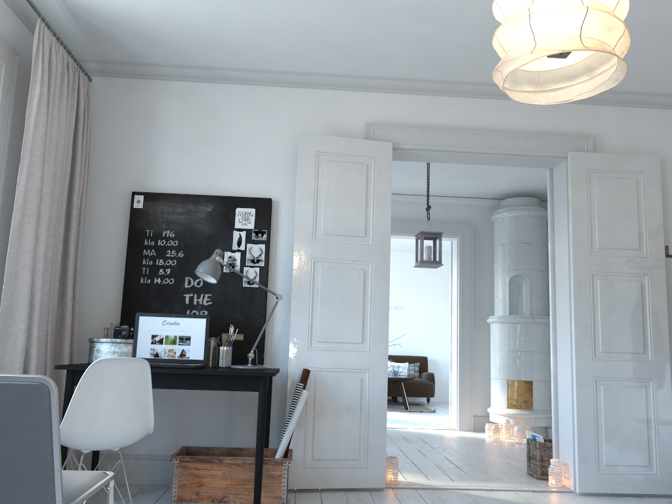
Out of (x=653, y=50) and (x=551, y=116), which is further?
(x=551, y=116)

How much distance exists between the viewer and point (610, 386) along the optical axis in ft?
12.9

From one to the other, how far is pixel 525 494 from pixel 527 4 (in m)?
3.28

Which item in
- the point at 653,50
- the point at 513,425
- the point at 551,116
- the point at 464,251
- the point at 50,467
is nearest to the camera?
the point at 50,467

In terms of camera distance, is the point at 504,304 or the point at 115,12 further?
the point at 504,304

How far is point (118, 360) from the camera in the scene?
2571 millimetres

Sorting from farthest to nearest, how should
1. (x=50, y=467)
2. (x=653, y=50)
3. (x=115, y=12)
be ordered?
(x=653, y=50)
(x=115, y=12)
(x=50, y=467)

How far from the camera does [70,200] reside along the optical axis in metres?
3.68

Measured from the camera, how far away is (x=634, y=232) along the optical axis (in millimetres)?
4091

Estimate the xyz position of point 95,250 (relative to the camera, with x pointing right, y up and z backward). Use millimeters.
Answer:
(-1631, 84, -3945)

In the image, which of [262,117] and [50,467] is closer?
[50,467]

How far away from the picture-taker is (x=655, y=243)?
4089 mm

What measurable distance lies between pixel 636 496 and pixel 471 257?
12.1 ft

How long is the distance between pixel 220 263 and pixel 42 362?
3.73 ft

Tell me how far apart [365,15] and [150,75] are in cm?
165

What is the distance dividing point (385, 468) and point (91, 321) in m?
2.16

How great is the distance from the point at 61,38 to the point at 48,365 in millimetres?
2080

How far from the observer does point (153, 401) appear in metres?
3.82

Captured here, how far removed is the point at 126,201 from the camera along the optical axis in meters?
4.00

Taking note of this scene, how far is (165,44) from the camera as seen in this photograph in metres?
3.79

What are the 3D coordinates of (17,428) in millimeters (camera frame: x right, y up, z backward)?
(-826, -431, -1509)

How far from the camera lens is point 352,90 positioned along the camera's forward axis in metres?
4.21

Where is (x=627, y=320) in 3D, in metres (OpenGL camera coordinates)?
(2.00, -0.40, -3.99)
